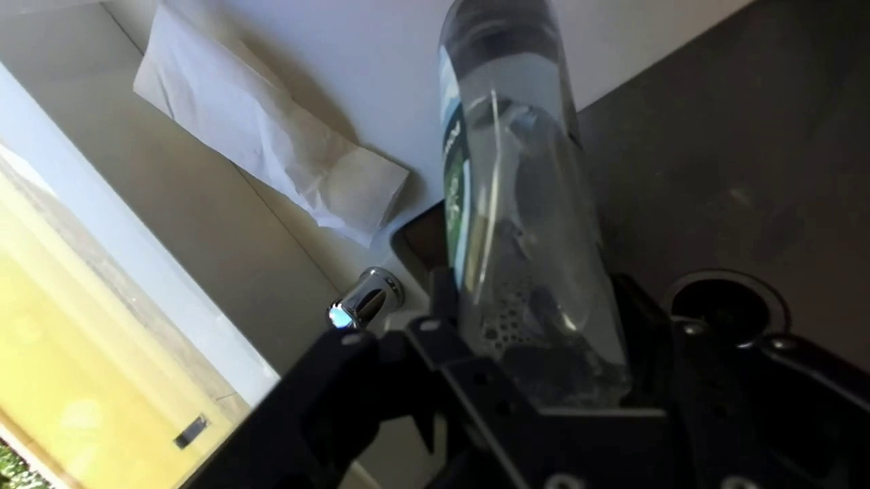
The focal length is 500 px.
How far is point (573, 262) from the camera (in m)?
0.149
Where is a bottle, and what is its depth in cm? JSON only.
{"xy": [539, 314], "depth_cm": 14.5}
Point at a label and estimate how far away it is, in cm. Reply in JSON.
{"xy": [457, 150], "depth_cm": 17.4}
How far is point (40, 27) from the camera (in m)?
0.399
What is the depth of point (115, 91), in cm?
42.0
